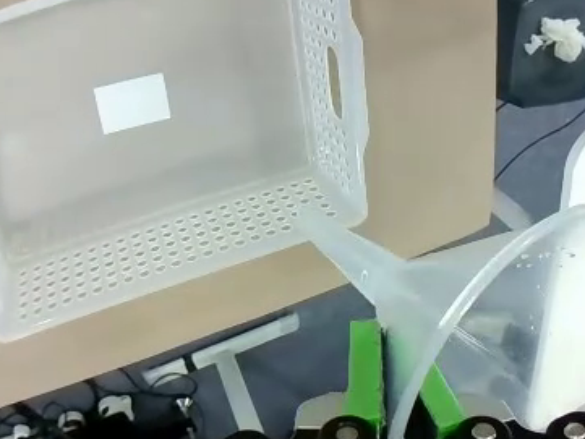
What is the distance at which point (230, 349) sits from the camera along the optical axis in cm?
177.7

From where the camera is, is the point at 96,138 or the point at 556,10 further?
the point at 556,10

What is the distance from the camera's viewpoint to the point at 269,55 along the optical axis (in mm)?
427

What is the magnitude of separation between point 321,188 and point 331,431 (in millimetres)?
386

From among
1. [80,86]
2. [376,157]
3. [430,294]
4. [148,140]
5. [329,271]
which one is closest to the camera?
[430,294]

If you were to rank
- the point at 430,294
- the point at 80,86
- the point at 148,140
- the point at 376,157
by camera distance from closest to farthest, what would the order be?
the point at 430,294, the point at 80,86, the point at 148,140, the point at 376,157

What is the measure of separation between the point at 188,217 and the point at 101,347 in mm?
153

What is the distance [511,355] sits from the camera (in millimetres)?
181

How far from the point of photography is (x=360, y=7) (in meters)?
0.43

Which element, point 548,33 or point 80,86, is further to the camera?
point 548,33

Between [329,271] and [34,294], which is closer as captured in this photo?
[34,294]

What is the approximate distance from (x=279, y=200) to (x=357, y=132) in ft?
0.31

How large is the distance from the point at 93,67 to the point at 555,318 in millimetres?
339

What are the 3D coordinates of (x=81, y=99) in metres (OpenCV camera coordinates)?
(-0.151, -0.084, 0.394)

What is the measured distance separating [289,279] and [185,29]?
0.25 meters

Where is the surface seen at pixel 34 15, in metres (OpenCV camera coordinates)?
(-0.176, -0.134, 0.354)

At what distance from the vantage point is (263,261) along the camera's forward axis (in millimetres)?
523

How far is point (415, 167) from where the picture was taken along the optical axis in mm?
528

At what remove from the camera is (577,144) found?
61.2 cm

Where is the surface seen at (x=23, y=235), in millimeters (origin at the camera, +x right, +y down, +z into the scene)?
(-211, 13, 428)

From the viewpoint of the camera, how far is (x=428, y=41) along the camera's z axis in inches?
18.31

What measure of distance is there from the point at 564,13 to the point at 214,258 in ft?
3.10

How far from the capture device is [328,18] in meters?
0.40
